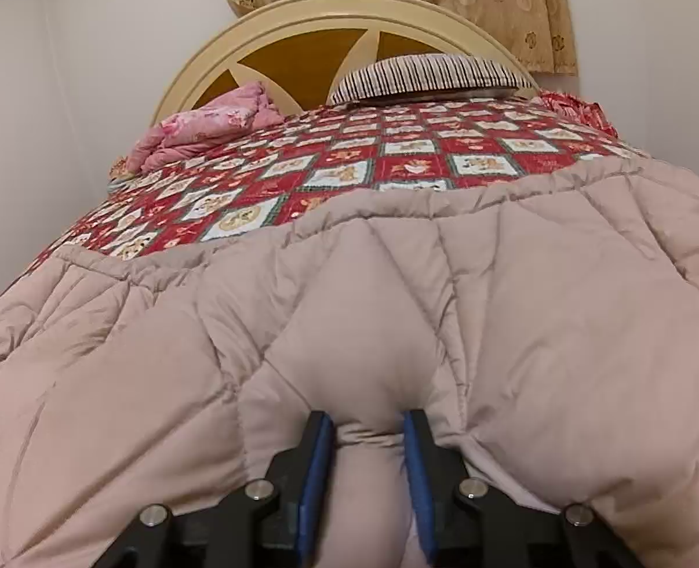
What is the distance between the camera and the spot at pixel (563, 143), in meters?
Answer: Approximately 0.461 m.
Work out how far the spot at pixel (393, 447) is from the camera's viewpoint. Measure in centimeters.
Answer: Approximately 10.9 cm.
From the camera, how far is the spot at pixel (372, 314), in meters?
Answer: Approximately 0.137 m.
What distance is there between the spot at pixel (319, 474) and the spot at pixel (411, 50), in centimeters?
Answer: Approximately 145.3 cm.
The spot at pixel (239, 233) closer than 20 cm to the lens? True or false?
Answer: False.
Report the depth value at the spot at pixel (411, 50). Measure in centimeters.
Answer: Approximately 115.2 cm.
